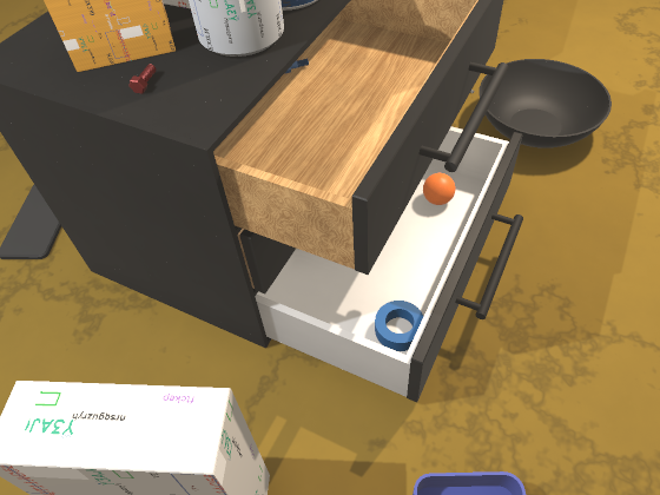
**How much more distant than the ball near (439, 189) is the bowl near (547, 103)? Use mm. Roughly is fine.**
About 154 millimetres.

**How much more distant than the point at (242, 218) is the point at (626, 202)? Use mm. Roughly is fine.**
About 270 millimetres.

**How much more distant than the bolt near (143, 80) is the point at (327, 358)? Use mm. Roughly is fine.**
About 160 millimetres.

